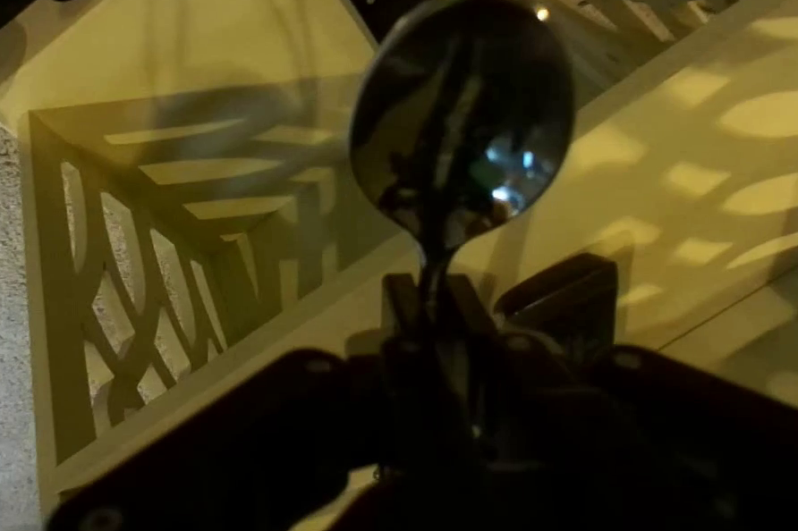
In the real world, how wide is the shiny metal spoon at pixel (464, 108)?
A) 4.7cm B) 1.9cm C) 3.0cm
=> A
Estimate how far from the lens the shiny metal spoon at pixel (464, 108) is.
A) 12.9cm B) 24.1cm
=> A
